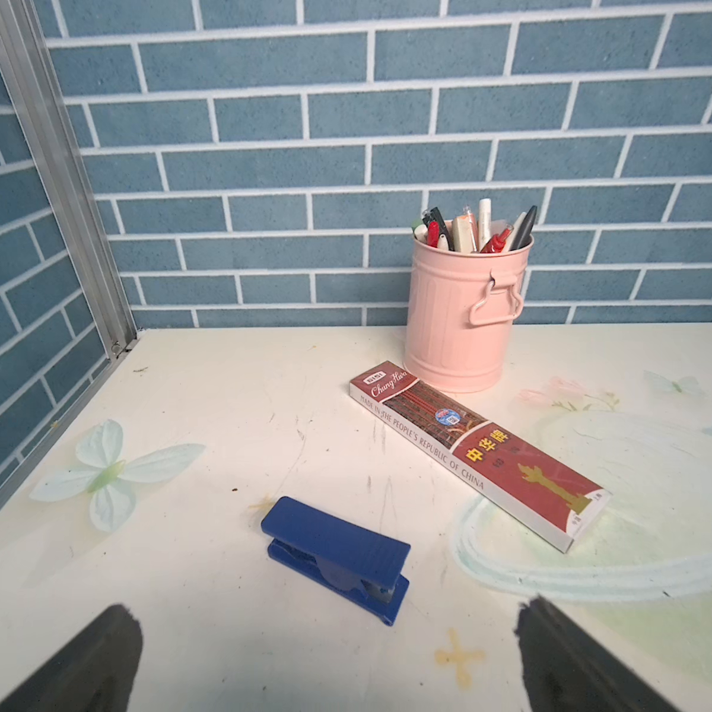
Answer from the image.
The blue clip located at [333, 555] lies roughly 11.5 cm from the fingertips.
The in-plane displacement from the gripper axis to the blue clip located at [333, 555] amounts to 0.3 cm to the right and 8.0 cm down.
